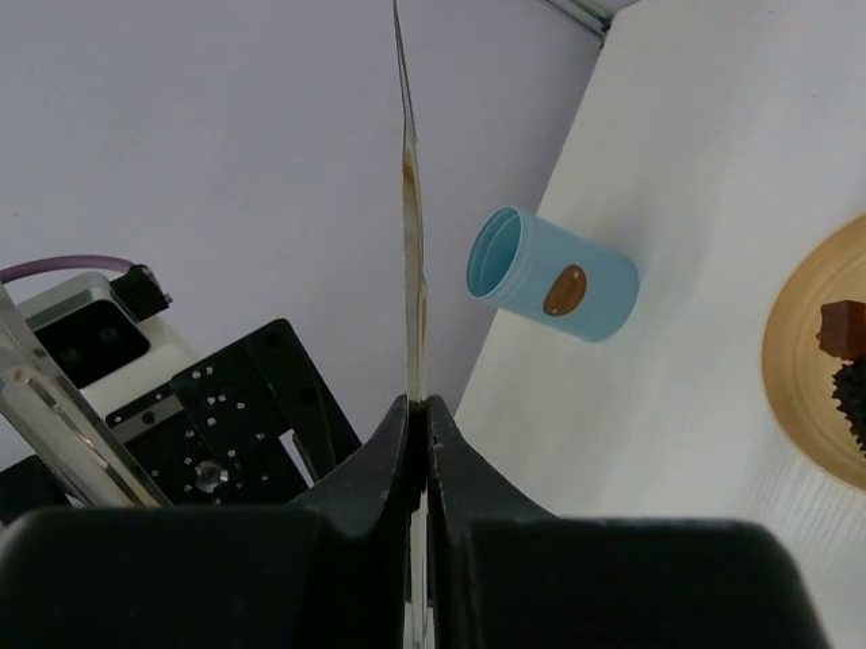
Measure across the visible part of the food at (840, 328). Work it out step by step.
True size ≈ 3.7 cm
Opposite edges: (840, 302), (840, 358)
Size in the image = 358 − 302 = 56 px
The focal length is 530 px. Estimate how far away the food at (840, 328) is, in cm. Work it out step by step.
Depth = focal length × true size / size in the image = 530 × 3.7 / 56 = 35.0 cm
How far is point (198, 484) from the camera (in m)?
0.25
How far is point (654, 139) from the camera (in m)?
0.61
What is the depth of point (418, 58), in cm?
75.9
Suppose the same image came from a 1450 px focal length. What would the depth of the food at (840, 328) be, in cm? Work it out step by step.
Depth = focal length × true size / size in the image = 1450 × 3.7 / 56 = 95.8 cm
